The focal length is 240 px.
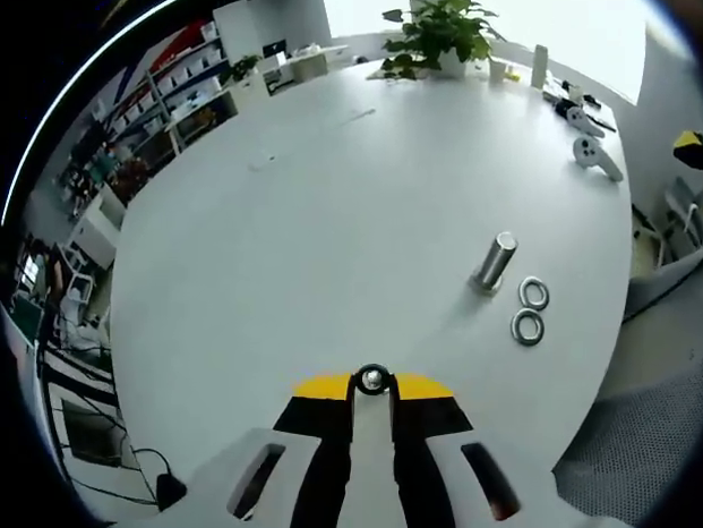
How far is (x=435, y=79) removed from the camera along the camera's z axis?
0.593 meters

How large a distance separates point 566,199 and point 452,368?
302mm

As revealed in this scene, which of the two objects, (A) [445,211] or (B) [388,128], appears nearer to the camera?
(A) [445,211]

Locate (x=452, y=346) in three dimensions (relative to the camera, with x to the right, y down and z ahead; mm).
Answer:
(84, 69, 180)

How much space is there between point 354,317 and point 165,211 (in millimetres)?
527

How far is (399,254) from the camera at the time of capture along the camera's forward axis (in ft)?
0.787

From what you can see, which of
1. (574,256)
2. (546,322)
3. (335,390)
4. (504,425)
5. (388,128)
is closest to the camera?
(335,390)

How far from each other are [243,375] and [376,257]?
18.1 centimetres

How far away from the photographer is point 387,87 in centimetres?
57.0

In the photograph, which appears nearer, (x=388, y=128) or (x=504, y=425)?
(x=504, y=425)

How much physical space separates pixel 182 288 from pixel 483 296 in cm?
37.5

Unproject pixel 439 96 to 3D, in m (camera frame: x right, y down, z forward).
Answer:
(0.220, -0.437, 0.480)

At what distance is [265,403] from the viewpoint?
182 mm

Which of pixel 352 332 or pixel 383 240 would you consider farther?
pixel 383 240

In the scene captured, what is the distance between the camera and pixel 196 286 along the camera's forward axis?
10.89 inches

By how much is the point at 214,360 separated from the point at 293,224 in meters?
0.189

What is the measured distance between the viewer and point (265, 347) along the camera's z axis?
0.213m

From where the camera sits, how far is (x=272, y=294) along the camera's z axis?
0.803 feet

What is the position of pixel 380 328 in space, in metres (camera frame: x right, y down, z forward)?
(0.025, 0.056, 0.203)

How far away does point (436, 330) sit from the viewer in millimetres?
190

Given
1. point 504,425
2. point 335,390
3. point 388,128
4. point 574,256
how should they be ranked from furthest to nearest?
point 388,128 → point 574,256 → point 504,425 → point 335,390

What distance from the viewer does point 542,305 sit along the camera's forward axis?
175 mm

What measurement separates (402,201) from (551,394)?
268mm
